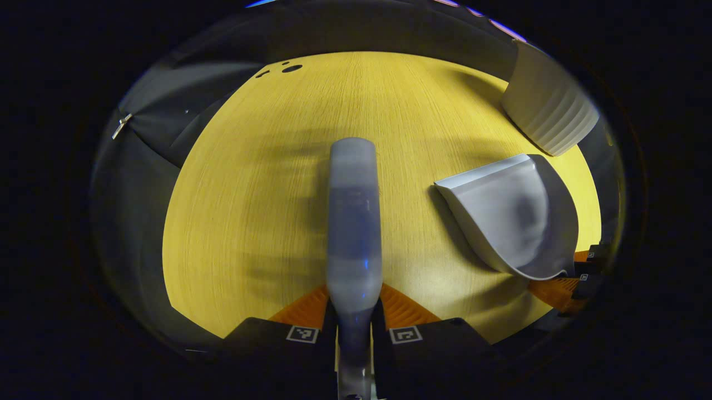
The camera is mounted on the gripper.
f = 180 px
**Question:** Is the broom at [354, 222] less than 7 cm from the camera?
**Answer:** no

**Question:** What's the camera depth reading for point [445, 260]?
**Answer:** 15.3 cm

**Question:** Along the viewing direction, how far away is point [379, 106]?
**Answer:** 22.1 cm

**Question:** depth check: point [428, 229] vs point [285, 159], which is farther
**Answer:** point [285, 159]

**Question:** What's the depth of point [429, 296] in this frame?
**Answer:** 14.3 cm

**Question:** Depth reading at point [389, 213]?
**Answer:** 17.2 cm

